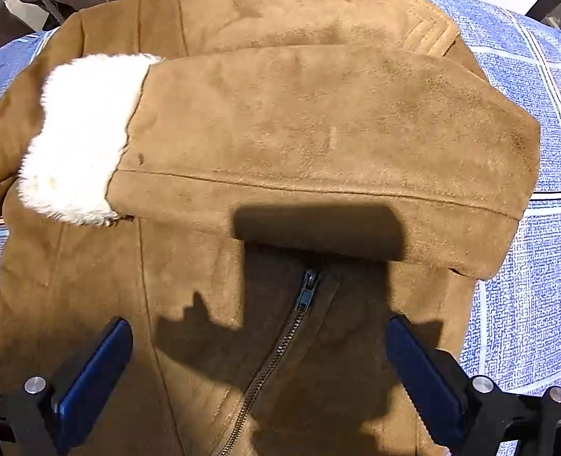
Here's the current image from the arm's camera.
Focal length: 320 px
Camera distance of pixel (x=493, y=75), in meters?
0.230 m
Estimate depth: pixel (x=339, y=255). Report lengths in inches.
7.8 in
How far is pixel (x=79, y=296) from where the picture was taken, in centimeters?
20.4 cm
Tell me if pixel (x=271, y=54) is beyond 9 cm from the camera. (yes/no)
yes
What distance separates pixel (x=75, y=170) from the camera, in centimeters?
19.2 cm
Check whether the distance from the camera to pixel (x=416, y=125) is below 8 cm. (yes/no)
no
